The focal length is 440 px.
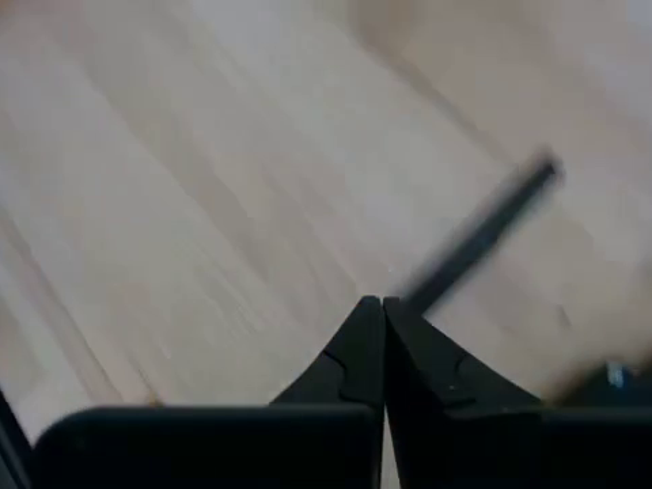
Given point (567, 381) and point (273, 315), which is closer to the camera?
point (567, 381)

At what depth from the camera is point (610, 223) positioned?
31.8 centimetres

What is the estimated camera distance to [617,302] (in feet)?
1.013

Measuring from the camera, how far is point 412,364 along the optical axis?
0.243 feet

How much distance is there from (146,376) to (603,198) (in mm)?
395

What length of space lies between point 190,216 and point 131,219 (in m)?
0.060

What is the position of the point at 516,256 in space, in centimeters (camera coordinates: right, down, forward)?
(14.5, 0.9, 32.9)

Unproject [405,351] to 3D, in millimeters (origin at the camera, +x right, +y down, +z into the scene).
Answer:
(14, 19, 78)

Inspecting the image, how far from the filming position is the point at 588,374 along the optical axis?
304 millimetres

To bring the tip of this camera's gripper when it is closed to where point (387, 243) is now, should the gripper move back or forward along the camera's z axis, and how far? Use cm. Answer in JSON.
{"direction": "forward", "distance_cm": 24.3}

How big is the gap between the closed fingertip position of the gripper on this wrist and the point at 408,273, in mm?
241

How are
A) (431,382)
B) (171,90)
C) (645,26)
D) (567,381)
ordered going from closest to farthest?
(431,382) → (567,381) → (645,26) → (171,90)

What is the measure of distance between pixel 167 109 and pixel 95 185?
9.9 cm

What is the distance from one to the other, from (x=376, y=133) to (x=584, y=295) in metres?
0.204

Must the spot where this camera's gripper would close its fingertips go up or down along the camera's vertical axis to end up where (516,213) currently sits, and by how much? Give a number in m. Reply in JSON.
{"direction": "up", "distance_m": 0.041}

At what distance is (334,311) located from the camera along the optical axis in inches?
13.89

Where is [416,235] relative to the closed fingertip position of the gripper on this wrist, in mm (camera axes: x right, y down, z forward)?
(57, -25, 240)

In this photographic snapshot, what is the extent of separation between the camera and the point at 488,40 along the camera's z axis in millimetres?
361

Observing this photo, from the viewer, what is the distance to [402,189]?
35.7 cm

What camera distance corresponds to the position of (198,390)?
1.205 ft

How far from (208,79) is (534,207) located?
1.013ft

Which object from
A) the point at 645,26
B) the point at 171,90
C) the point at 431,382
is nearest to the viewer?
the point at 431,382

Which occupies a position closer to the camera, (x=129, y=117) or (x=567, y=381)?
(x=567, y=381)

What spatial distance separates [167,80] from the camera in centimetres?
42.4

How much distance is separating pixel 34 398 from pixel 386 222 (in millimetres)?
350

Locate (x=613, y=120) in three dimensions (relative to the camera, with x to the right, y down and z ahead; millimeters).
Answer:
(222, -96, 329)

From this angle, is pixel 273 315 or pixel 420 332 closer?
pixel 420 332
